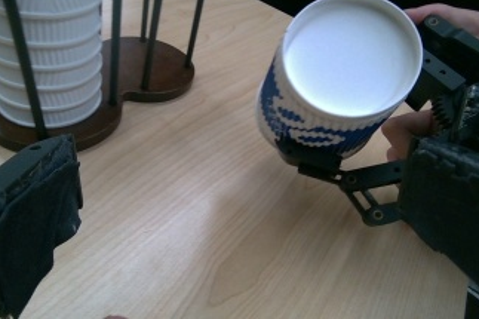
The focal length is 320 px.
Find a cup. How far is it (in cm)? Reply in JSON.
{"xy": [340, 79], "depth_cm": 14.7}
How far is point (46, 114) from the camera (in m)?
0.224
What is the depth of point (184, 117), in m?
0.296
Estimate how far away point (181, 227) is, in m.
0.212
